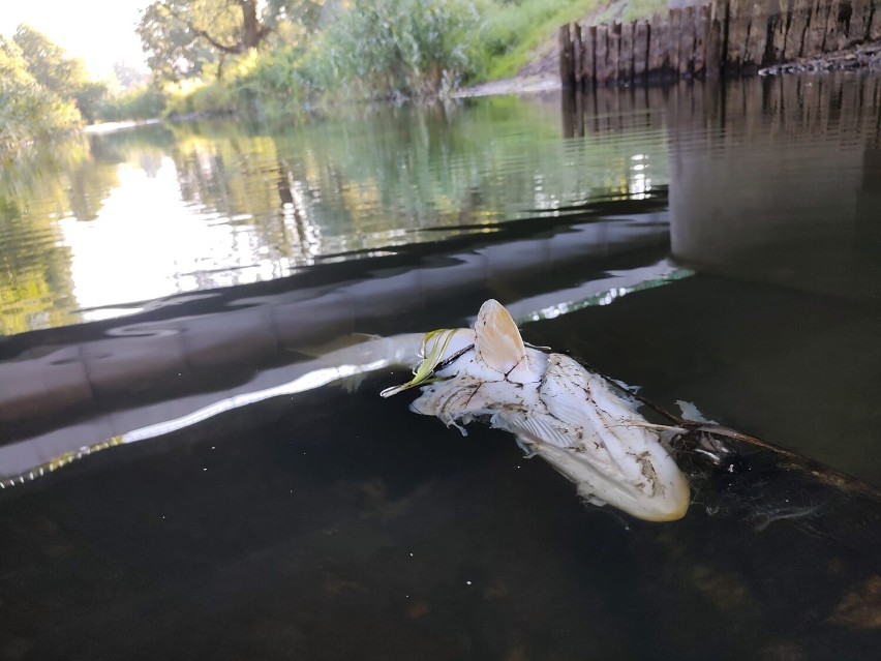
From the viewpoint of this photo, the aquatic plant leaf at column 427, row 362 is 0.64 m away.
